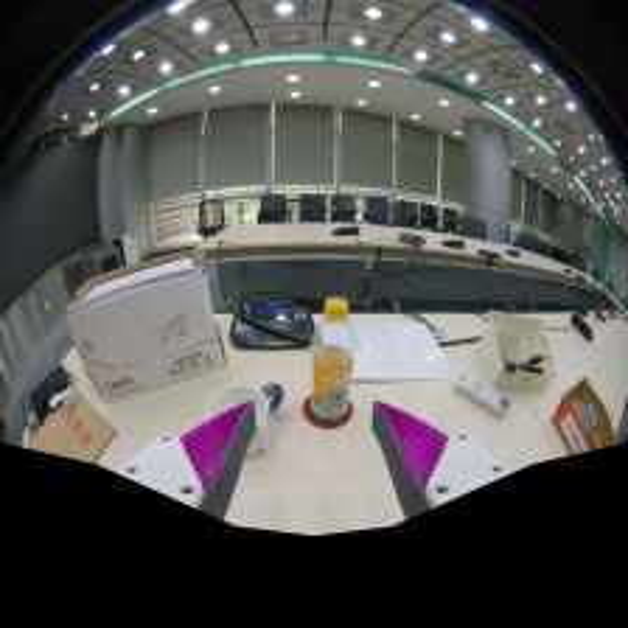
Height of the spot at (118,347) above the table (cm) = 13
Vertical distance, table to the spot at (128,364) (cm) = 9
